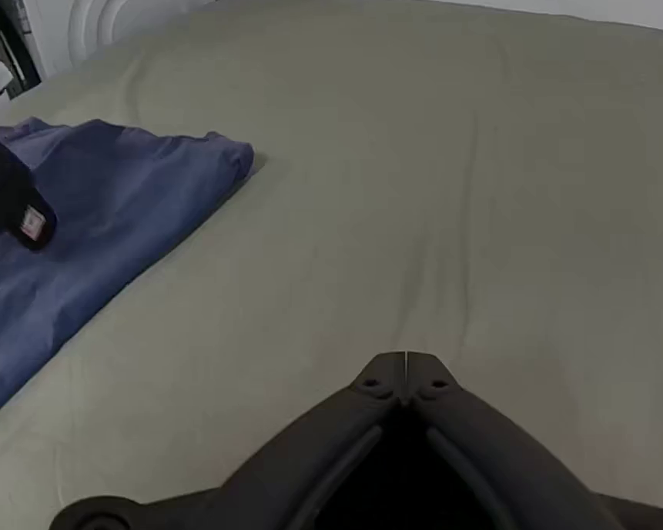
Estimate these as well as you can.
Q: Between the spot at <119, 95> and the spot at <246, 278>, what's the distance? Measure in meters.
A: Looks like 0.44 m.
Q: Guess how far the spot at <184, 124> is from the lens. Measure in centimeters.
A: It's 46 cm away.
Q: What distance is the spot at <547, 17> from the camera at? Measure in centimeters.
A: That's 67 cm.
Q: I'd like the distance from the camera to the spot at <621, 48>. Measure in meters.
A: It's about 0.51 m away.
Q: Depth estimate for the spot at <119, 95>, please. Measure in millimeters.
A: 557 mm.
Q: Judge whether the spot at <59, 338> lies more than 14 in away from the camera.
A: No.
